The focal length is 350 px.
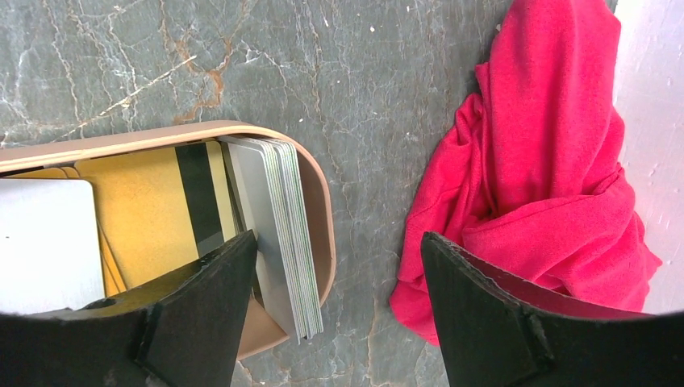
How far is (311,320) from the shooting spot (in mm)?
148

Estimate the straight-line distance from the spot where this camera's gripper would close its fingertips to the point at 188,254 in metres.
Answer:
0.070

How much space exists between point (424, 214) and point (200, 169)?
0.447 feet

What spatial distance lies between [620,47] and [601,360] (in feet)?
1.138

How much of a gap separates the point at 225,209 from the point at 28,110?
8.3 centimetres

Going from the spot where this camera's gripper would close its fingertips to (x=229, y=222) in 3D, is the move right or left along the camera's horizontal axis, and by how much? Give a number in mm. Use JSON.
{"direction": "left", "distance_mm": 51}

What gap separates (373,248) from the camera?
228mm

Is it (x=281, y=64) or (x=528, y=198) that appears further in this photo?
(x=528, y=198)

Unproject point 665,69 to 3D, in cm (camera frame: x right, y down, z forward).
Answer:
(25.4, -9.8, 27.1)

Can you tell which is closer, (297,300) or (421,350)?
(297,300)

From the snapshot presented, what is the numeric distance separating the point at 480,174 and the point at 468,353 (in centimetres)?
14.8

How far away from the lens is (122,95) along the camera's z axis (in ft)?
0.475

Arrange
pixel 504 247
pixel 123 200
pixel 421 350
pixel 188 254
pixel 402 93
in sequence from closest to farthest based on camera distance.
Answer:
pixel 123 200 → pixel 188 254 → pixel 504 247 → pixel 402 93 → pixel 421 350

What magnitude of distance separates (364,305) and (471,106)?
0.492ft

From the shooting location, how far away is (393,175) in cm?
22.0

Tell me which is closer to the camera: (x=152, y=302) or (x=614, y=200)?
(x=152, y=302)

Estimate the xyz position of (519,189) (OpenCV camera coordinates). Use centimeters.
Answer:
(10.6, -0.3, 20.6)

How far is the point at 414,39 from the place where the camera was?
201mm

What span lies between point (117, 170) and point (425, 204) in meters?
0.166

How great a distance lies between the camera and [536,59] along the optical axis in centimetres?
19.0

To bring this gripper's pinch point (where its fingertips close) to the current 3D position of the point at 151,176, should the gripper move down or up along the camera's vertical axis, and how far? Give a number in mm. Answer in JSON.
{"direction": "up", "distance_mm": 24}

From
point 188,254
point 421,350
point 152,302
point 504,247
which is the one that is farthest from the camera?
point 421,350

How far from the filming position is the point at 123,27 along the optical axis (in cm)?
13.9

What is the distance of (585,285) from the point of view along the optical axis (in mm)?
175

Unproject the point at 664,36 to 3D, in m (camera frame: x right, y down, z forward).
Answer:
(0.254, -0.124, 0.272)

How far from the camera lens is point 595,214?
169 millimetres

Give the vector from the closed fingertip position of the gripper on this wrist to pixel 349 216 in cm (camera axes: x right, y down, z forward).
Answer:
(0.7, -0.3, 6.4)
